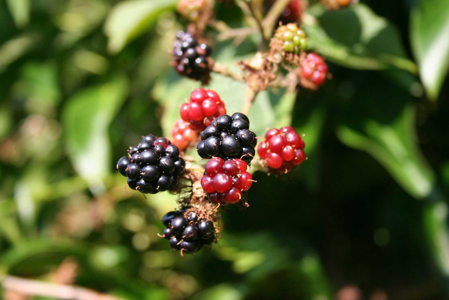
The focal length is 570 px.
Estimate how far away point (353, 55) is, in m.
0.210
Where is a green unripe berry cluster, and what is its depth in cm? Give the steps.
Position in the image: (291, 38)
Endpoints: (280, 26), (305, 49)
Span in pixels = √((305 - 280)² + (49 - 26)²) = 34 px
Real span ≈ 1.1 cm
Distance from the camera = focal length × real span / span in pixels = 570 × 1.1 / 34 = 18.4 cm
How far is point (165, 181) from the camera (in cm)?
16.1
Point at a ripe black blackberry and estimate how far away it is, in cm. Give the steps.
Position in the image: (152, 166)
Endpoints: (118, 169), (185, 162)
Span in pixels = √((185 - 118)² + (169 - 162)²) = 67 px
Real span ≈ 1.9 cm
Distance from the camera = focal length × real span / span in pixels = 570 × 1.9 / 67 = 16.2 cm
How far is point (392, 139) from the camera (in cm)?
22.9
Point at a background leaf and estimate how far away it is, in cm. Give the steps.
Position in the image: (93, 127)
Endpoints: (82, 176), (103, 84)
Span in pixels = √((103 - 82)² + (176 - 84)²) = 94 px
Real span ≈ 4.6 cm
Distance from the camera = focal length × real span / span in pixels = 570 × 4.6 / 94 = 27.9 cm
